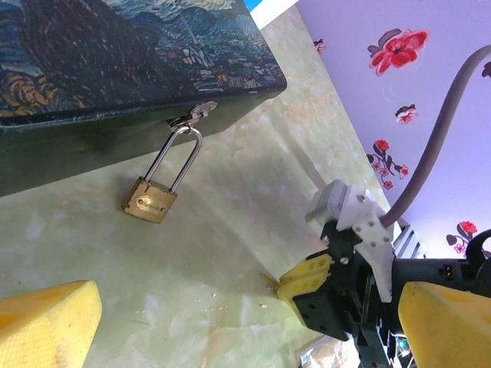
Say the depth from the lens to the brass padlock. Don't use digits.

Twenty-one centimetres.

